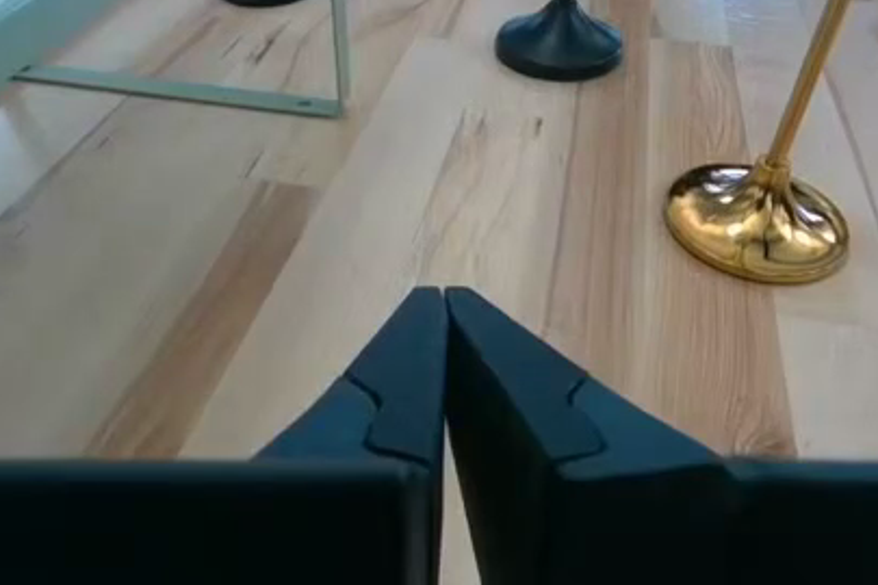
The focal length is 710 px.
Question: fingertips—the gold candlestick seen at (755,219) distance? Use centimetres.
Answer: 20.8

